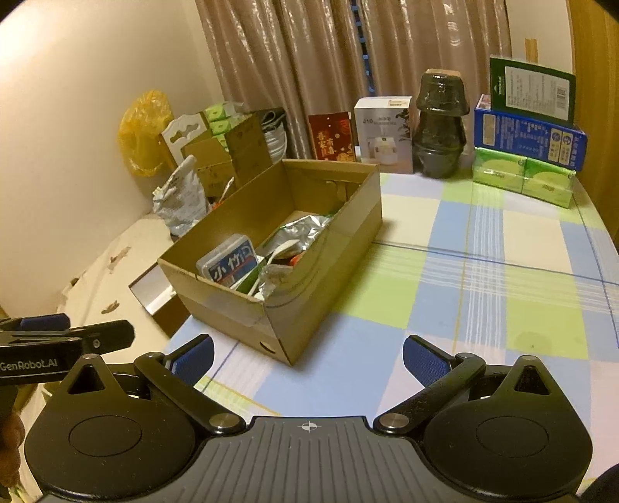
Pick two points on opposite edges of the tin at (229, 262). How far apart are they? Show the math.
True size ≈ 5.9 cm
Opposite edges: (217, 246), (242, 279)
Size in the image = √((242 − 217)² + (279 − 246)²) = 41 px
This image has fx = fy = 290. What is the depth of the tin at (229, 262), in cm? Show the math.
Distance = focal length × true size ÷ size in the image = 290 × 5.9 ÷ 41 = 41.7 cm
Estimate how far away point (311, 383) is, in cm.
33.9
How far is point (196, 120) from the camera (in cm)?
140.1
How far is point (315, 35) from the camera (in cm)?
123.3
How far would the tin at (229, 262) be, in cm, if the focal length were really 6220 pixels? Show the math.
Distance = focal length × true size ÷ size in the image = 6220 × 5.9 ÷ 41 = 895.1 cm
